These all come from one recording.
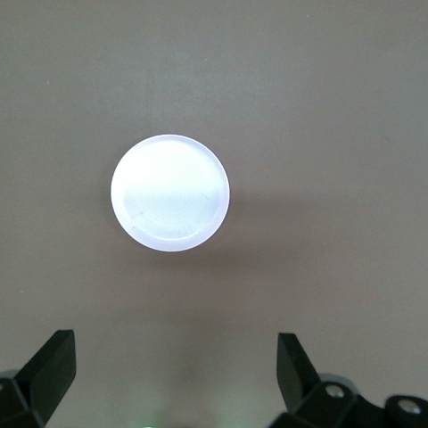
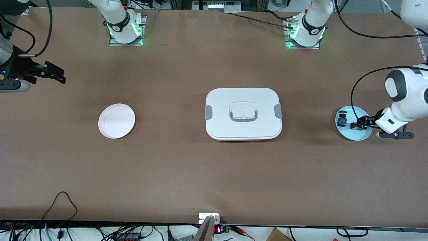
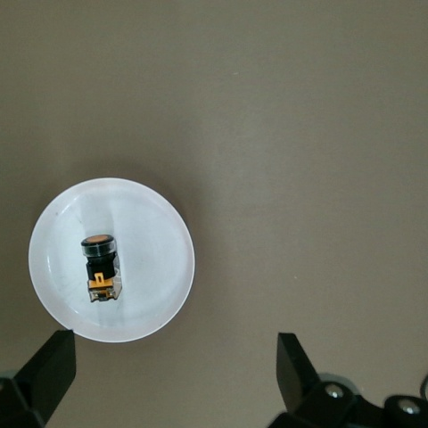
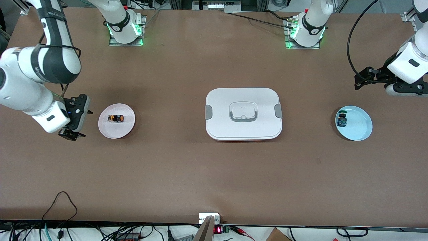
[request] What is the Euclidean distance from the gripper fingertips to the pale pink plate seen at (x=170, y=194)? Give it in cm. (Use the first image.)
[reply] 40.0 cm.
